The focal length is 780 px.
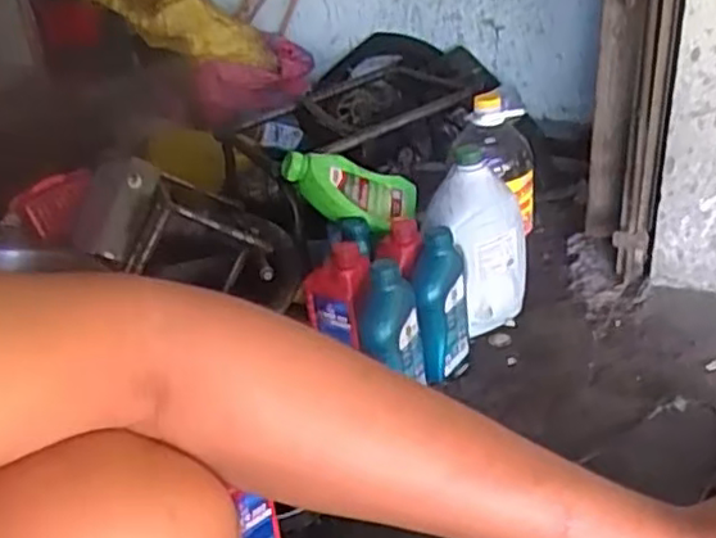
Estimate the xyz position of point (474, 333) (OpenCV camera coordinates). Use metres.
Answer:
(0.198, 0.109, 1.323)

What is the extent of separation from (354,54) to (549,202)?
0.68 meters

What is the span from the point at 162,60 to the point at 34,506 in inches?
70.36

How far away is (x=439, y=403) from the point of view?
15.09 inches

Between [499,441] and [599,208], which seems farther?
[599,208]

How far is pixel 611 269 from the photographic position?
4.723 feet

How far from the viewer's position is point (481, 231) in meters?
1.25

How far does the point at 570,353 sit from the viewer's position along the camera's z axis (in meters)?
1.24

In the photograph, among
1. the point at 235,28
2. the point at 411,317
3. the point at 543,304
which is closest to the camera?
the point at 411,317

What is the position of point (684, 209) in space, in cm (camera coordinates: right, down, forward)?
(54.7, -9.9, 129.4)

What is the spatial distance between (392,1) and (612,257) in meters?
0.91

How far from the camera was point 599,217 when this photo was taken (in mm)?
1458

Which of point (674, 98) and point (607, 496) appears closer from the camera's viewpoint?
point (607, 496)

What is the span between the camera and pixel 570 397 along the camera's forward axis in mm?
1140

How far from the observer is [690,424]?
1057 mm

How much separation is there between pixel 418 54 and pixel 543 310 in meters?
0.87

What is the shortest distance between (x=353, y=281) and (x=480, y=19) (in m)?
1.03

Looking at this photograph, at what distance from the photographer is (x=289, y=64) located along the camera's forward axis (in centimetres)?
196.3

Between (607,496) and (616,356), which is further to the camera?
(616,356)

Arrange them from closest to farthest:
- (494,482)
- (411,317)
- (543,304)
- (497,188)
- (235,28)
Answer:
(494,482), (411,317), (497,188), (543,304), (235,28)

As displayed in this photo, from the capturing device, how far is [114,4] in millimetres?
1782

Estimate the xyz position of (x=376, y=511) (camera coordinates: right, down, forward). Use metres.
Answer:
(0.009, 0.117, 0.375)

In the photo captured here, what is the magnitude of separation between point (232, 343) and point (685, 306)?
1140 millimetres
